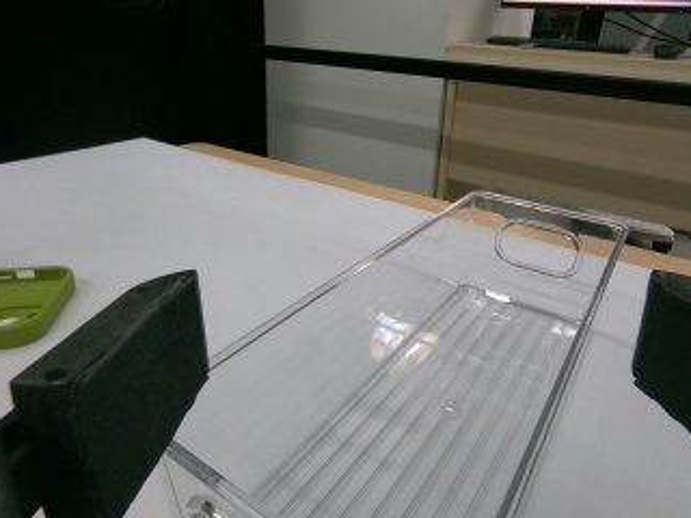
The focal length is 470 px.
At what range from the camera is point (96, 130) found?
4.490 feet

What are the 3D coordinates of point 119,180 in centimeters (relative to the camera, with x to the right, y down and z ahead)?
(-25.3, -8.9, 54.4)

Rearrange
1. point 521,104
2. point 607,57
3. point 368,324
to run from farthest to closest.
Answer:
point 521,104 → point 607,57 → point 368,324

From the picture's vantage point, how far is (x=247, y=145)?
1.709 m

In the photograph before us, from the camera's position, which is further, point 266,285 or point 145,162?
point 145,162

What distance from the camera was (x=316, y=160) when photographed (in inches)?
73.25

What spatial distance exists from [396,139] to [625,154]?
716mm

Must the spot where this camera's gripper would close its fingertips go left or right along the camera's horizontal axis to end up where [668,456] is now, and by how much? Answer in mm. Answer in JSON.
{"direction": "right", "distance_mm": 130}

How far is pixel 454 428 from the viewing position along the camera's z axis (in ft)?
0.713

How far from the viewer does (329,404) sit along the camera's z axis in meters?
0.233

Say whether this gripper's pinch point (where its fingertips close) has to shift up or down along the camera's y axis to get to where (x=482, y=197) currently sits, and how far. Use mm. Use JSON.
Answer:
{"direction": "up", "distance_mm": 47}

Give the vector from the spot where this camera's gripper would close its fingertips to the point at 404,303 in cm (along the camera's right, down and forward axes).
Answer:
(1.9, 2.0, 16.7)

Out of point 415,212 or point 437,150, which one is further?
point 437,150

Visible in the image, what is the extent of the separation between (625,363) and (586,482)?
0.325 ft

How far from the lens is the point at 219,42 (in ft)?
4.977

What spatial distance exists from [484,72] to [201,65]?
94.2 centimetres

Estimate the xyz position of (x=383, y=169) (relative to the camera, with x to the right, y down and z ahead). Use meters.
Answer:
(0.140, -0.325, 1.698)

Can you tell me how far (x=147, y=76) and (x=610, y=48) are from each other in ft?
4.609

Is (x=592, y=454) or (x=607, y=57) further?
(x=607, y=57)

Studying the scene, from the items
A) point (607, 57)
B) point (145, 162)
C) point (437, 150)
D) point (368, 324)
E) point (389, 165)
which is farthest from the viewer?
point (389, 165)

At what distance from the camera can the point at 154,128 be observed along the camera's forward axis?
4.986 feet

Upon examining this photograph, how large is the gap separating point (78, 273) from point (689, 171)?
1.382m

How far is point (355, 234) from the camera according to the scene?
1.390 feet

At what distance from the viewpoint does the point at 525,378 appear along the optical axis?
0.817 feet

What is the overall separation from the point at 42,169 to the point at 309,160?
1.356 m

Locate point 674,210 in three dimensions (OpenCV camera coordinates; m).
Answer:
(0.901, -0.133, 1.216)

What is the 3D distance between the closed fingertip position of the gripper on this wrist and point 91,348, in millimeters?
69
